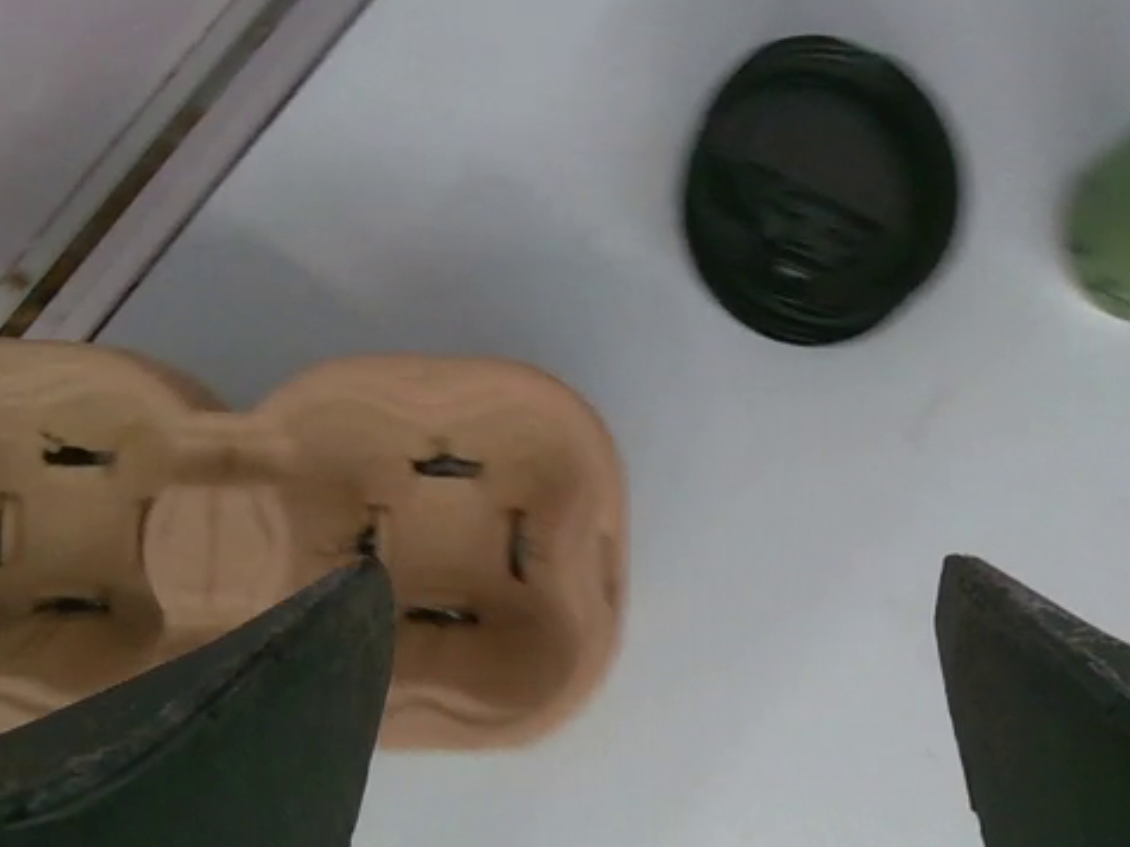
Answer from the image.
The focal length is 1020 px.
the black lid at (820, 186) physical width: 9.6 centimeters.
